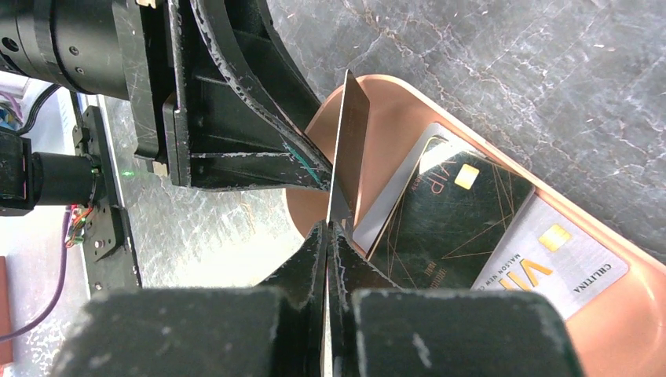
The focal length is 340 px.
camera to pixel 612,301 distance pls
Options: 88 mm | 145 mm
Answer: 145 mm
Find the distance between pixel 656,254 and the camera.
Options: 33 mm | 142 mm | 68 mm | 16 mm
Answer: 142 mm
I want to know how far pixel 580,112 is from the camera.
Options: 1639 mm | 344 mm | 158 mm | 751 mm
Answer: 158 mm
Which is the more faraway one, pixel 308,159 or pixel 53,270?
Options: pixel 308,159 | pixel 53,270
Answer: pixel 53,270
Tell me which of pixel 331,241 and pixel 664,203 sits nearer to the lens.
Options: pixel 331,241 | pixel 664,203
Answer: pixel 331,241
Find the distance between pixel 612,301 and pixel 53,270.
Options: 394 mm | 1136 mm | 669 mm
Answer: 669 mm
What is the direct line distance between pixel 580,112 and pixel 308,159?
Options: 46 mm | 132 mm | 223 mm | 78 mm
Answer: 132 mm
